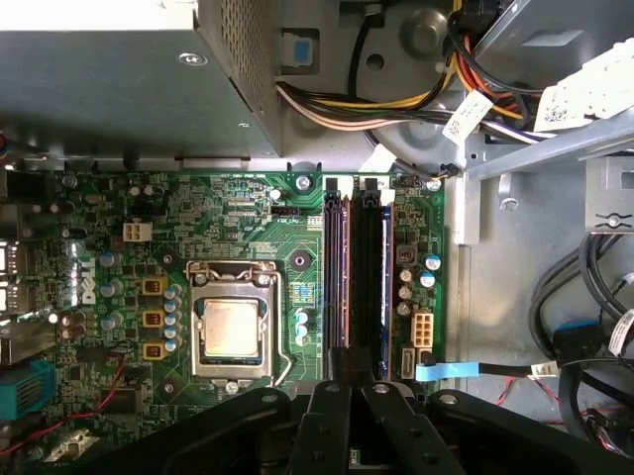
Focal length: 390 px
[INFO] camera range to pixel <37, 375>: 214 mm
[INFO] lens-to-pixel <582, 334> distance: 220 mm
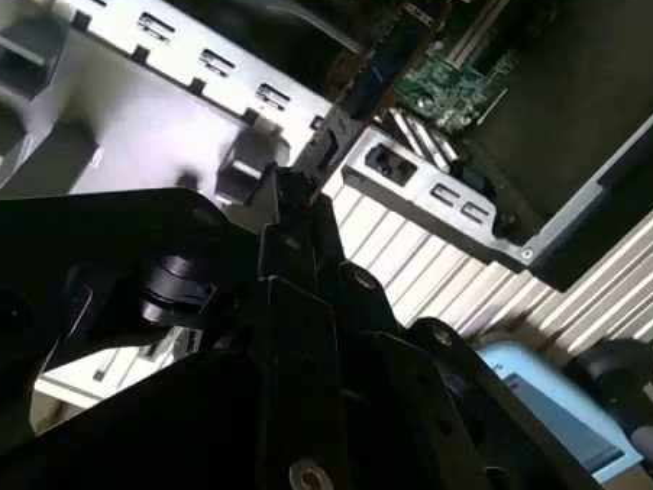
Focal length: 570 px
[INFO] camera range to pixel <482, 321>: 484 mm
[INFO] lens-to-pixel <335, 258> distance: 132 mm
